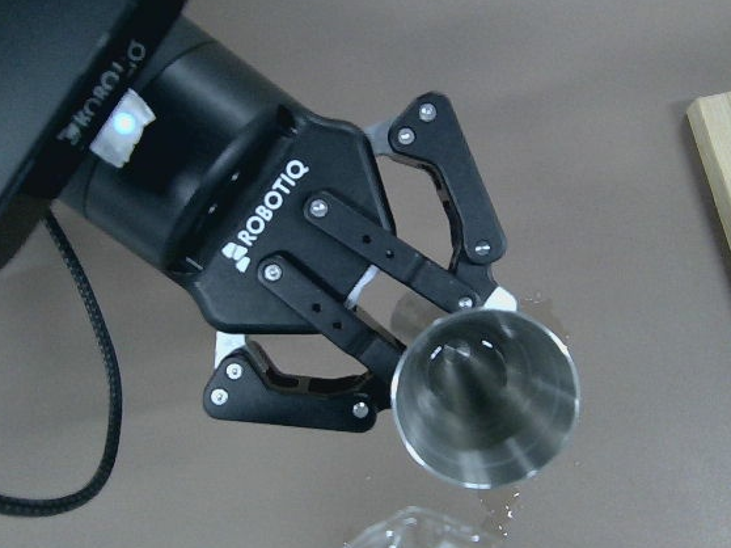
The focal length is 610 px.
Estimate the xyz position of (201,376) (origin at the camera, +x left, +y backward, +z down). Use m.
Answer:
(0.107, -0.394, 0.067)

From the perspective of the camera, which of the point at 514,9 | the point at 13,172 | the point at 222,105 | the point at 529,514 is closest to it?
the point at 13,172

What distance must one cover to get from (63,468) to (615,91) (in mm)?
444

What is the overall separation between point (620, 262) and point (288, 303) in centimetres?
27.1

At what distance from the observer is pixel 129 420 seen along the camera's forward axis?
391 millimetres

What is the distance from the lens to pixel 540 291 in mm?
393

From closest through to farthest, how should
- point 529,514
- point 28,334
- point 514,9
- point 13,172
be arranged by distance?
point 13,172
point 529,514
point 28,334
point 514,9

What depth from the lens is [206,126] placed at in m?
0.184

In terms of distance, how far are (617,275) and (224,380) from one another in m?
0.283

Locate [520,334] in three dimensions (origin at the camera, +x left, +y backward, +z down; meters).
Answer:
(-0.043, -0.167, 0.017)

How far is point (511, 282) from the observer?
0.395 meters

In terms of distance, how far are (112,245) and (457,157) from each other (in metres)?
0.298

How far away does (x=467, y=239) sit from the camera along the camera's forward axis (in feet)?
0.670

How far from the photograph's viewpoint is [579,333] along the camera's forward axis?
15.17 inches

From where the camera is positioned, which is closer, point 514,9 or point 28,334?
point 28,334

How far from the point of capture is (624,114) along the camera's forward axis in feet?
1.361

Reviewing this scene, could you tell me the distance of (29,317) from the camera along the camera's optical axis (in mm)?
409

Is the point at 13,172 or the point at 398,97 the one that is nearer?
the point at 13,172

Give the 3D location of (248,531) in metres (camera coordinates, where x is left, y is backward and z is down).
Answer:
(0.073, -0.372, 0.160)

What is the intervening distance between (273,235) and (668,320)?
290 mm

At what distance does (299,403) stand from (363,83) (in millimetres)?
289

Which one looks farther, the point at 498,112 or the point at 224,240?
the point at 498,112

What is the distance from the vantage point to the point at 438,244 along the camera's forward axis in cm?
40.4
